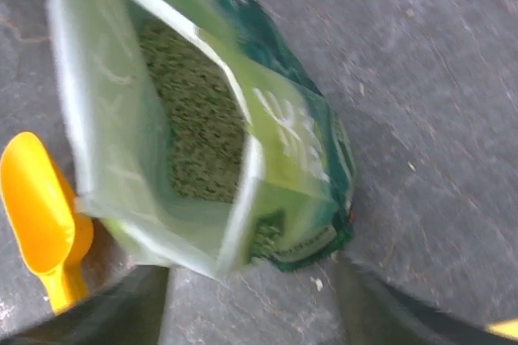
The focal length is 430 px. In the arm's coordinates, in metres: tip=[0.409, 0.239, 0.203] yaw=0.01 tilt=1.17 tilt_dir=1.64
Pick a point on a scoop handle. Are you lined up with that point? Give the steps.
Scoop handle: pixel (64, 284)
Going straight down, the gripper lands at: (289, 301)
Gap right in the picture: about -0.169 m
Gap up in the picture: about 0.014 m
Picture right, in the arm's axes = (cos(yaw), sin(yaw)) = (cos(0.01), sin(0.01)) = (1.000, 0.010)
Picture up, in the arm's axes = (-sin(yaw), cos(yaw)) = (-0.010, 1.000)
Move = gap right * picture right + gap up * picture up = -0.169 * (1.000, 0.010) + 0.014 * (-0.010, 1.000) = (-0.169, 0.012) m
Target = tip + move = (0.409, 0.239) + (-0.169, 0.012) = (0.240, 0.251) m
Distance to move = sqrt((-0.169)^2 + 0.012^2) = 0.169 m
Lined up (within 0.02 m)? 0.169 >= 0.02, so no
